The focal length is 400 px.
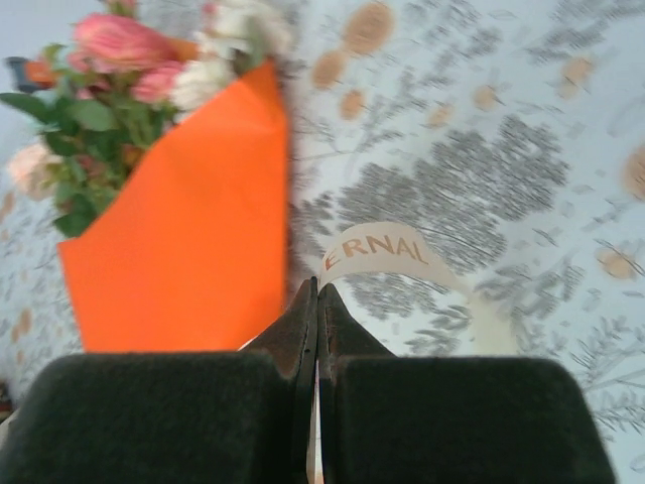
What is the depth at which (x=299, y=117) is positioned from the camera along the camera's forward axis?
31.4 cm

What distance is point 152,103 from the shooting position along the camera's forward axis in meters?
0.347

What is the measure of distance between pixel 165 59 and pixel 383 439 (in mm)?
385

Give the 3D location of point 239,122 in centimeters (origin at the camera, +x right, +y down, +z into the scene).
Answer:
(-6.5, -9.0, 30.1)

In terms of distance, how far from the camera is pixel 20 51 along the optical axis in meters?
0.511

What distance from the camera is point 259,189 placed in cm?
30.5

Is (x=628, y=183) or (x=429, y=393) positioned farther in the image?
(x=628, y=183)

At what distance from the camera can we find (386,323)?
26.4cm

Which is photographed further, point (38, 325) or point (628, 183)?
point (38, 325)

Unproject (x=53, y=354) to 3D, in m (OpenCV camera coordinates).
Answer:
(-0.359, 0.151, 0.521)

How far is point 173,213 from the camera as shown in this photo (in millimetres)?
334

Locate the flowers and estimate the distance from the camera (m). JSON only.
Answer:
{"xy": [108, 68], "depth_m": 0.313}

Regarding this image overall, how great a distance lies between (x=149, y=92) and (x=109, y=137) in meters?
0.081

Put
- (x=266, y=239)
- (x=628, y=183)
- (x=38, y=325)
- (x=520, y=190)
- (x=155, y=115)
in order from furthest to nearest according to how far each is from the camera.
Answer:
(x=38, y=325) > (x=155, y=115) > (x=266, y=239) > (x=520, y=190) > (x=628, y=183)

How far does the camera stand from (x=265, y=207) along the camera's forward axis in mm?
301

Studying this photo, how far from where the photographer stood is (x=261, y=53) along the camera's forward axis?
11.42 inches

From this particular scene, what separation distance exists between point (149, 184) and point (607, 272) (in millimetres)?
329

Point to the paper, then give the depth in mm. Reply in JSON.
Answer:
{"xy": [191, 232], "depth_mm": 330}

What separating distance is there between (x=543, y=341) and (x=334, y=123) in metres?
0.199
